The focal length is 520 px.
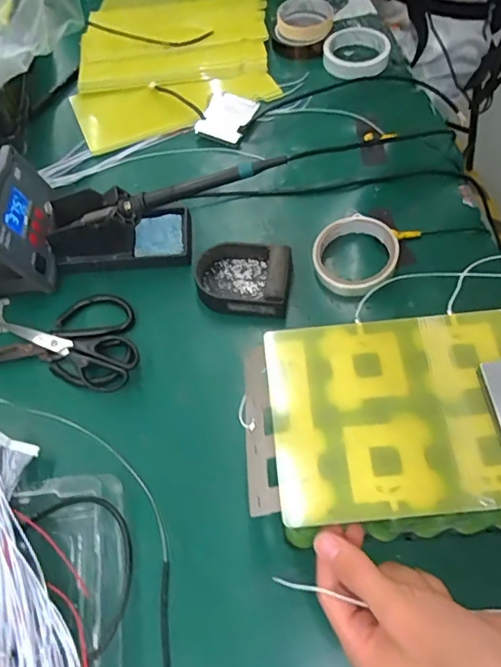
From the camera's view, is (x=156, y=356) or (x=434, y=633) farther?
(x=156, y=356)

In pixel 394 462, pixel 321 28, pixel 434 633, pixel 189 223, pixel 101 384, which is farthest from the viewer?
pixel 321 28

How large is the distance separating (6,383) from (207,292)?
0.23m

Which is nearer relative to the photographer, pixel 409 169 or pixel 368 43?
pixel 409 169

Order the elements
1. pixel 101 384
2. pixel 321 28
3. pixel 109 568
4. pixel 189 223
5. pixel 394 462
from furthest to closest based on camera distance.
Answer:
pixel 321 28 > pixel 189 223 > pixel 101 384 > pixel 109 568 > pixel 394 462

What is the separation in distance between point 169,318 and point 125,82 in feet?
1.34

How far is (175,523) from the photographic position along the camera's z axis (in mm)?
467

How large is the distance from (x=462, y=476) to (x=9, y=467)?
369 mm

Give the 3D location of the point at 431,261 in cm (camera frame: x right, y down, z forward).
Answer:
(19.8, -7.9, 56.6)

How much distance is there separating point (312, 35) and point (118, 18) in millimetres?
303

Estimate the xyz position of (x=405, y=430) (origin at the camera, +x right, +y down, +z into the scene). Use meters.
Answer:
(0.103, 0.065, 0.342)

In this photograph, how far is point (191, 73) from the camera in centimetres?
75.4

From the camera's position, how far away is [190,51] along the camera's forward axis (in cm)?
76.8

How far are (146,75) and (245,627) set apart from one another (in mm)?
721

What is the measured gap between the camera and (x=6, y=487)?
44.5 centimetres

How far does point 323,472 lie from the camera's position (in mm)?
333

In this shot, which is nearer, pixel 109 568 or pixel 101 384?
pixel 109 568

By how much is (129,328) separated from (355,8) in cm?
64.2

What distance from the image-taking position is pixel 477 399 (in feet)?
1.15

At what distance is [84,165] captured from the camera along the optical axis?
66.5cm

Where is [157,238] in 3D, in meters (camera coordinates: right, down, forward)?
(-0.106, -0.107, 0.587)

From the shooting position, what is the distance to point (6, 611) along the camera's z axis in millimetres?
388

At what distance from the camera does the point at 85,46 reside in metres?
0.75
